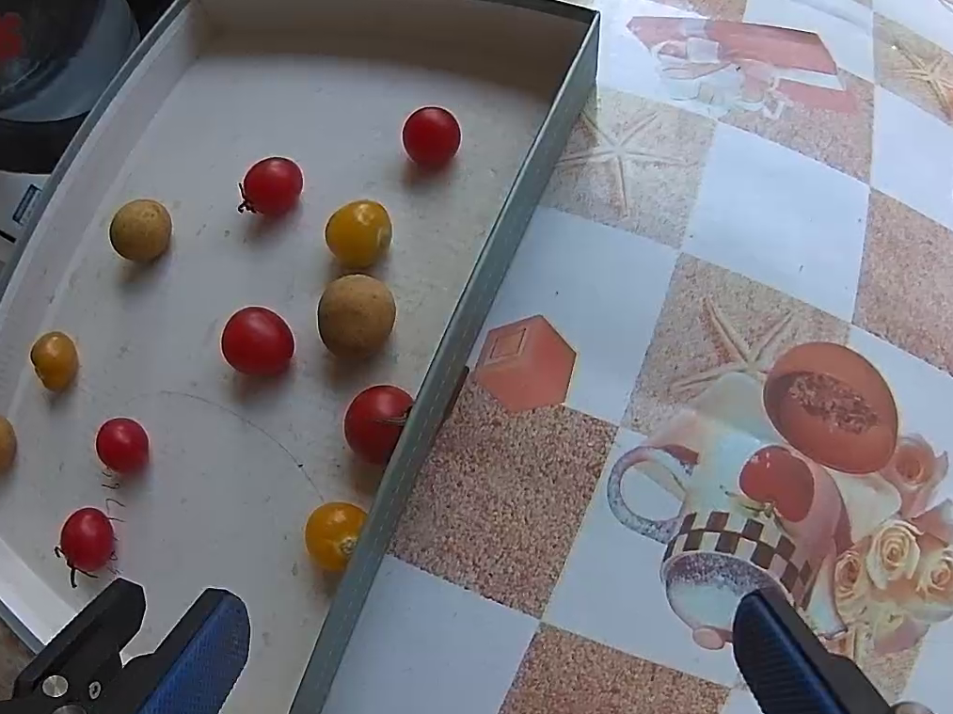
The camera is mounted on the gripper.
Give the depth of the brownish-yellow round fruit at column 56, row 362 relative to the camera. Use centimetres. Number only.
18.6
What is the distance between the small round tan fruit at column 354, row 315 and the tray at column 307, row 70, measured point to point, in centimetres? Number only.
13.9
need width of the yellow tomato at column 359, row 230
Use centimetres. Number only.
2.2
